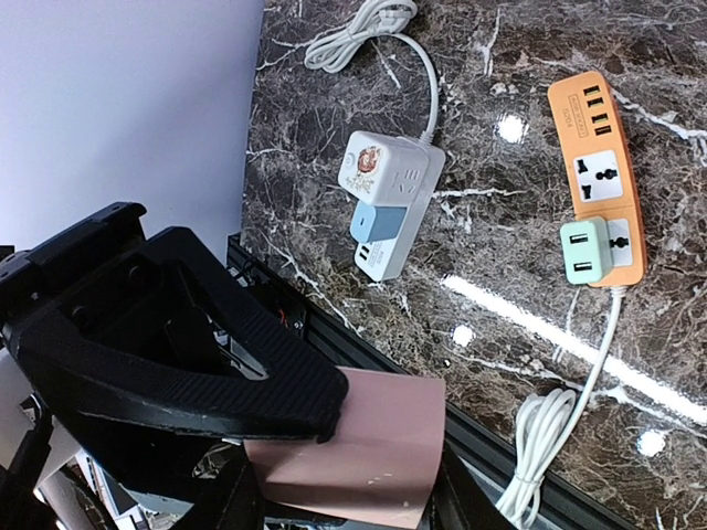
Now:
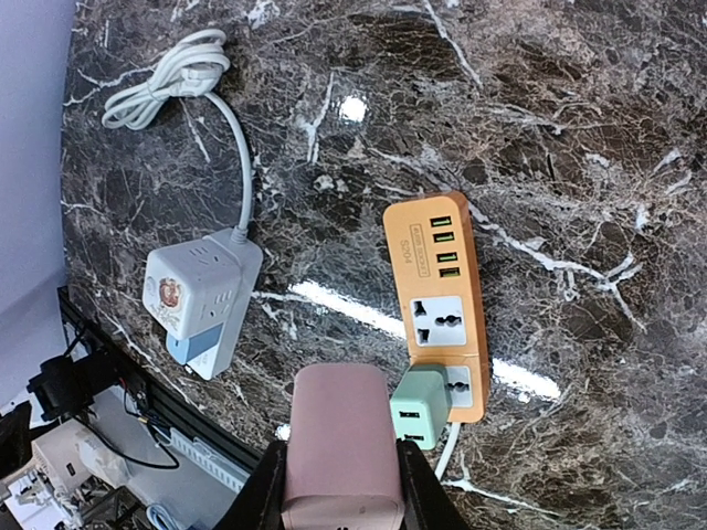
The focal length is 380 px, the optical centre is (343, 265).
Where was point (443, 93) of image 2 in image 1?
[582, 11]
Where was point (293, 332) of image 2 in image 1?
[468, 226]
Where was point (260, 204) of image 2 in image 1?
[444, 114]
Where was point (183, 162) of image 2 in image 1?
[376, 92]
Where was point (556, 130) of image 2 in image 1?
[668, 27]
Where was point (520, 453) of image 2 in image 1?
[677, 346]
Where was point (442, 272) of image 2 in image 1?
[597, 131]
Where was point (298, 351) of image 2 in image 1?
[471, 245]
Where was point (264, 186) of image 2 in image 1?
[448, 98]
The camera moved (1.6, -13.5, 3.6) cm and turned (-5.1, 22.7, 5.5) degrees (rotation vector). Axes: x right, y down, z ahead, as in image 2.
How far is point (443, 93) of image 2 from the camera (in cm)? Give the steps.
In image 1: (582, 11)
Lens distortion: too large to triangulate
Estimated depth ~ 22.3 cm
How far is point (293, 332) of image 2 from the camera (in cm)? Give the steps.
In image 1: (468, 226)
Lens distortion: small
Without the rotation = (468, 226) rotated by (5.1, -22.7, -5.5) degrees = (308, 189)
Parallax in y = 189 - 332 = -143 px
Pixels from centre = 189 - 265 = -76 px
Depth = (focal length * move down - pixels from centre * move ahead) / parallax = (380 * (-13.5) - (-76) * 3.6) / (-143) = (-5130 - (-273.6)) / (-143) = -4856.4 / (-143) = 34.0 cm
